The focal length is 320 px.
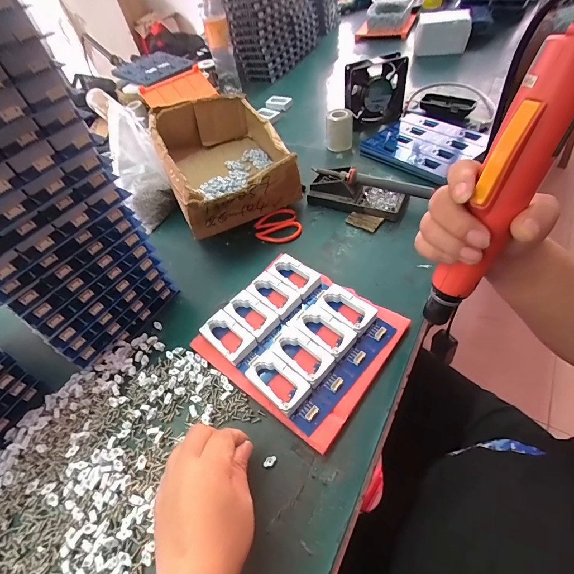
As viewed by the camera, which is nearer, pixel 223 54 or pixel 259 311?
pixel 259 311

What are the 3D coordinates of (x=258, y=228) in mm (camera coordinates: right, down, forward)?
(-48, -99, 550)

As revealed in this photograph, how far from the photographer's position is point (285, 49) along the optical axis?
3.224 feet

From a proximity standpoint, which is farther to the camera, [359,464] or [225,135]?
[225,135]

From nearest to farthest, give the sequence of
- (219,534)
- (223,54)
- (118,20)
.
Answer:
(219,534)
(223,54)
(118,20)

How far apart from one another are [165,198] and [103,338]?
28.2 cm

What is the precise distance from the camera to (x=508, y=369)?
1.005m

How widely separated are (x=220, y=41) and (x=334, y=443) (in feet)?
3.206

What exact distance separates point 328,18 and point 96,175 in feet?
4.257

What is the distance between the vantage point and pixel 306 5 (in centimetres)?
105.2

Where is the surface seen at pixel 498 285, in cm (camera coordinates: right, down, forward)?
(21.3, -0.2, 32.8)

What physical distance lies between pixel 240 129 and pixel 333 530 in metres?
0.693

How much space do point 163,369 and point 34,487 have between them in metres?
0.167

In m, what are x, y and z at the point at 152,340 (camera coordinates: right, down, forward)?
(-0.182, 0.073, 0.439)

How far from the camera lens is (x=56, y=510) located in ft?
1.066

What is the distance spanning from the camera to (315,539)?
289mm

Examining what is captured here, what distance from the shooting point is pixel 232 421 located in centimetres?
36.1

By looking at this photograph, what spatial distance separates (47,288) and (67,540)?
24.8 cm

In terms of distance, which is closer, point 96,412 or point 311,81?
point 96,412

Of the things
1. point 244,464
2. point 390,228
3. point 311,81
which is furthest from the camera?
point 311,81

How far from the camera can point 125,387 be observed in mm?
403

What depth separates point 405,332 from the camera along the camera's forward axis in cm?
39.5

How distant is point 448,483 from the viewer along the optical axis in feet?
1.175
